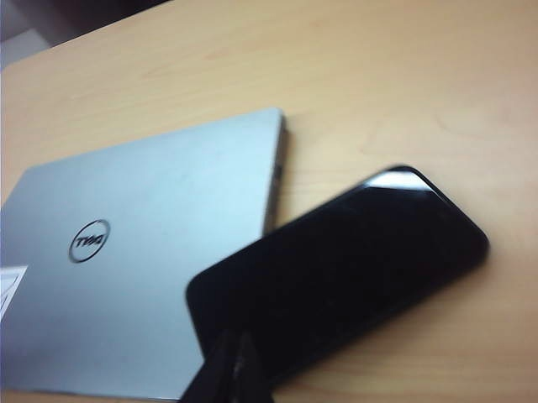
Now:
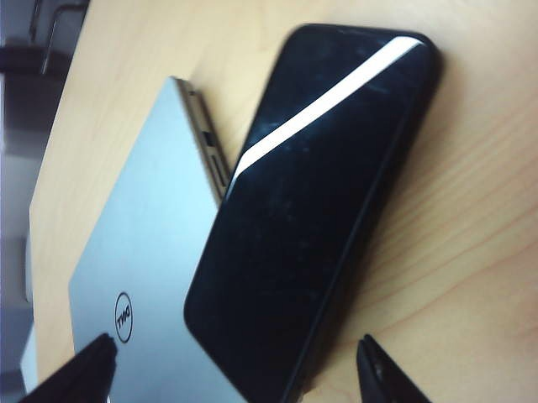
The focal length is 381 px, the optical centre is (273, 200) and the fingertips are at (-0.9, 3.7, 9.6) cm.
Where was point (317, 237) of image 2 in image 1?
[341, 304]
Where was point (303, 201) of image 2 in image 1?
[344, 273]
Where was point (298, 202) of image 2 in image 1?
[338, 270]
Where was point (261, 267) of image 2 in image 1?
[283, 294]
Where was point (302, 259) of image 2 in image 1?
[321, 312]
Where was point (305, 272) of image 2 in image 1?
[318, 321]
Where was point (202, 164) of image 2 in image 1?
[267, 188]
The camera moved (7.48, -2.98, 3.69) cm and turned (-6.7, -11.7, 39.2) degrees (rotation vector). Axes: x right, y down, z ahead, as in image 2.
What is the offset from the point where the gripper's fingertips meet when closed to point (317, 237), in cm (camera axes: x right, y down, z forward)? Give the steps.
In image 1: (341, 304)
Lens distortion: small
Without the rotation = (341, 304) rotated by (6.7, 11.7, -39.2) degrees = (458, 170)
Disparity in x = 458 − 317 = 141 px
Pixels from centre = 458 − 273 = 185 px
Depth = (focal length × move right − pixels from centre × move ahead) / disparity = (381 × 7.48 − 185 × 3.69) / 141 = (2849.88 − 682.65) / 141 = 2167.23 / 141 = 15.4 cm
Right of the camera = (x − centre x) × depth / focal length = (317 − 273) × 15.4 / 381 = 1.8 cm
Down from the camera = (y − centre y) × depth / focal length = (237 − 200) × 15.4 / 381 = 1.5 cm
Offset = (right, down, depth) − fingertips = (1.8, 1.5, 15.4) − (-0.9, 3.7, 9.6) = (2.7, -2.2, 5.8) cm
Is that point where the fingertips would close? no
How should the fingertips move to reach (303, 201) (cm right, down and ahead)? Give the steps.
In image 1: (344, 273)
Lens distortion: small
Without the rotation = (344, 273) rotated by (6.7, 11.7, -39.2) degrees = (440, 143)
Disparity in x = 440 − 303 = 137 px
Pixels from centre = 440 − 273 = 167 px
Depth = (focal length × move right − pixels from centre × move ahead) / disparity = (381 × 7.48 − 167 × 3.69) / 137 = (2849.88 − 616.23) / 137 = 2233.65 / 137 = 16.3 cm
Right of the camera = (x − centre x) × depth / focal length = (303 − 273) × 16.3 / 381 = 1.3 cm
Down from the camera = (y − centre y) × depth / focal length = (201 − 200) × 16.3 / 381 = 0.0 cm
Offset = (right, down, depth) − fingertips = (1.3, 0.0, 16.3) − (-0.9, 3.7, 9.6) = (2.2, -3.7, 6.7) cm
Is that point where the fingertips would close? no
